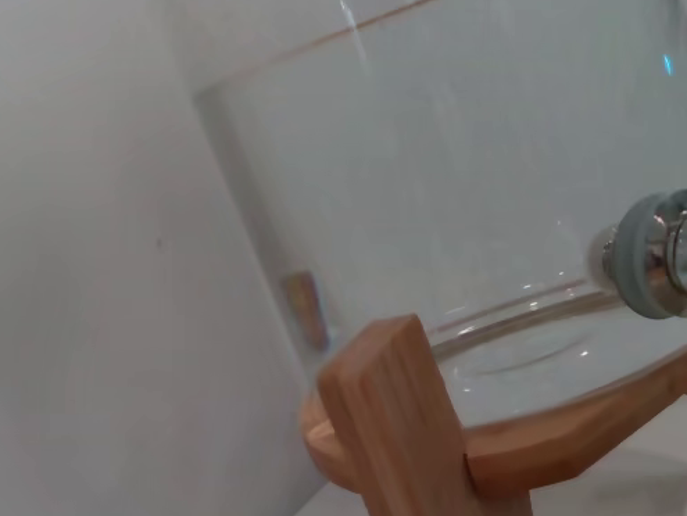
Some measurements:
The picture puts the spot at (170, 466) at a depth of 41 cm.
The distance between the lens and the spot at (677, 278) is 21 cm.
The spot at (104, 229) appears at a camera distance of 40 cm.
